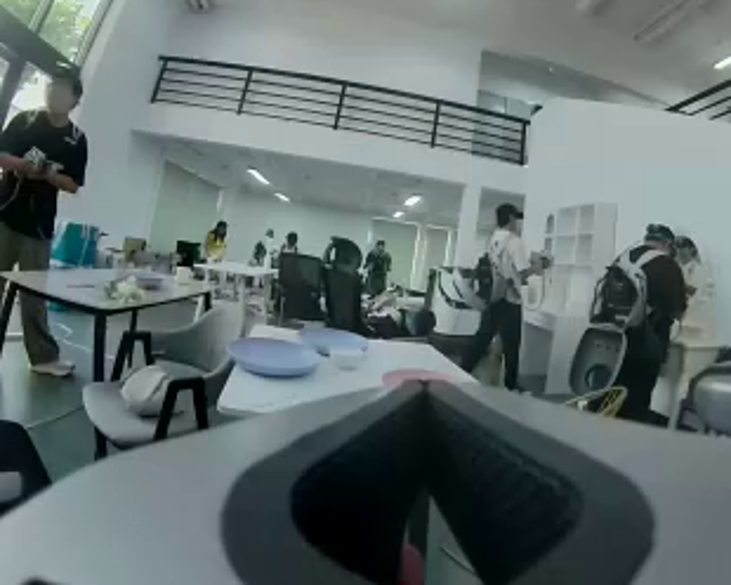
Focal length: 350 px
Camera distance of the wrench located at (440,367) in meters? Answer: not in the image
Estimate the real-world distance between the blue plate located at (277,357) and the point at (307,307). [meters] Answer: approx. 2.43 m
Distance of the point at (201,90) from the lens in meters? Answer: approx. 4.78 m
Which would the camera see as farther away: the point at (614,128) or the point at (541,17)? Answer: the point at (541,17)
